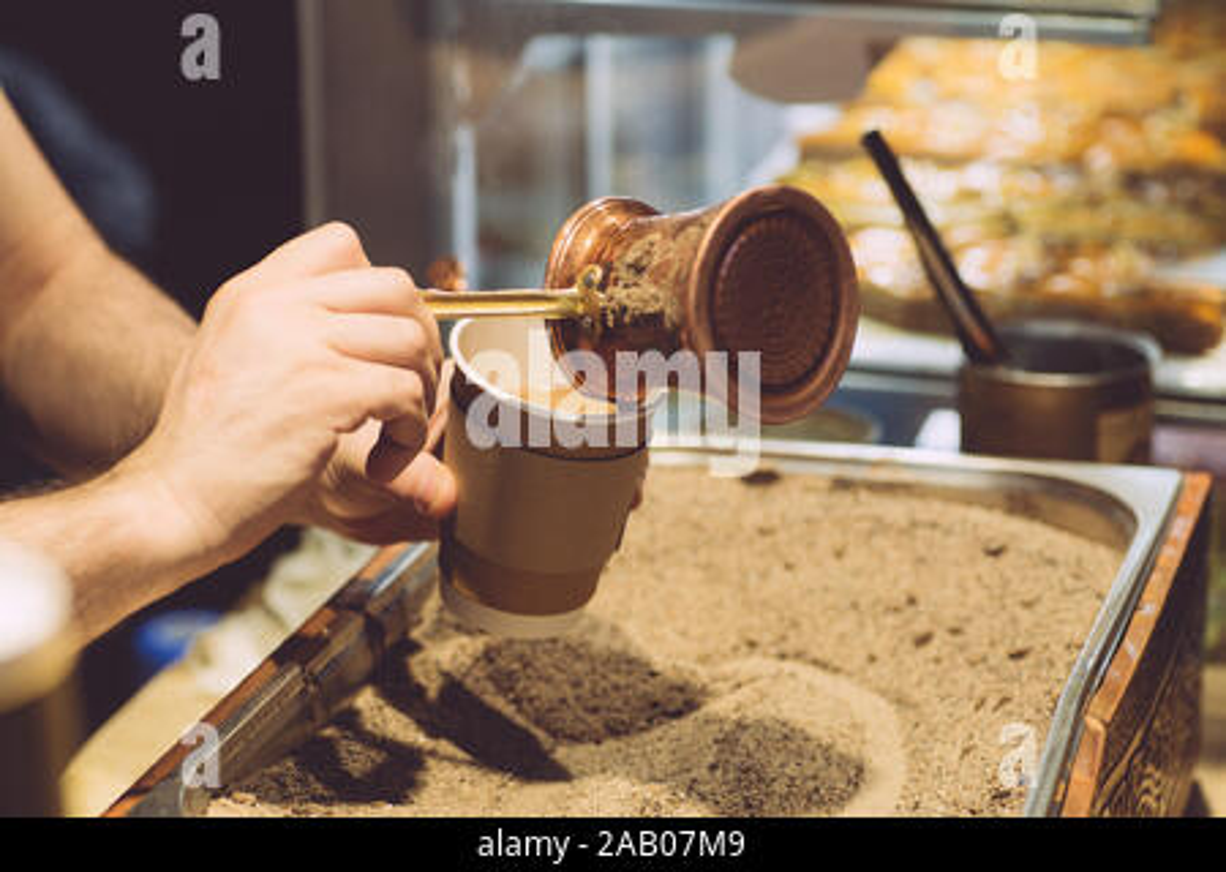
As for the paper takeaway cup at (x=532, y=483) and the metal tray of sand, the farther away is the metal tray of sand.
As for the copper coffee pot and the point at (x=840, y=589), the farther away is the point at (x=840, y=589).
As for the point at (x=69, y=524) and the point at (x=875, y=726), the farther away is the point at (x=875, y=726).
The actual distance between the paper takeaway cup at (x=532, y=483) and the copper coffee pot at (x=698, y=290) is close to 99 millimetres.
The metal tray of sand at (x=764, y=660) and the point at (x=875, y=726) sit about 65 millimetres from each other.
